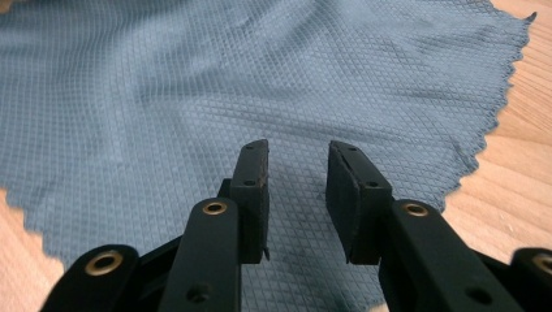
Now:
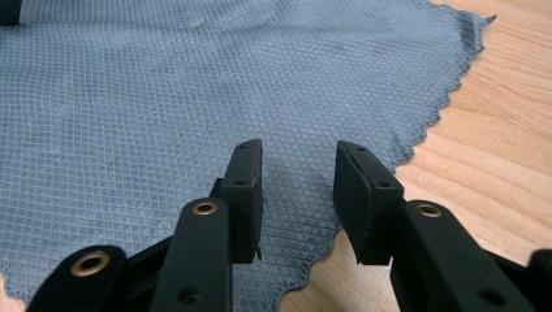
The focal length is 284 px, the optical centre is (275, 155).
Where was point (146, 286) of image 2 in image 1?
on the gripper
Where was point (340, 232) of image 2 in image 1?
hidden
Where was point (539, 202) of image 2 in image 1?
out of view
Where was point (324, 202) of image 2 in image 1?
hidden
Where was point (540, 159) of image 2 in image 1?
out of view
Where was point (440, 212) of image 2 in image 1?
on the gripper
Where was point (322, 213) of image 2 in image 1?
hidden
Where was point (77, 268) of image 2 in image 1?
on the gripper
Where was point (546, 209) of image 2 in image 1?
out of view
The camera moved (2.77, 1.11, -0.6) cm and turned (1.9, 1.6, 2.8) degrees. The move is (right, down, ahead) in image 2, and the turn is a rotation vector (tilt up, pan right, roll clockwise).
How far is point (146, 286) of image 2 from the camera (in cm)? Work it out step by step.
Match in image 1: it moves with the camera, so can't triangulate
Estimated depth: about 5.9 cm
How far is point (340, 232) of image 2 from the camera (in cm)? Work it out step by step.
Match in image 1: hidden, so can't triangulate
Estimated depth: about 10.5 cm
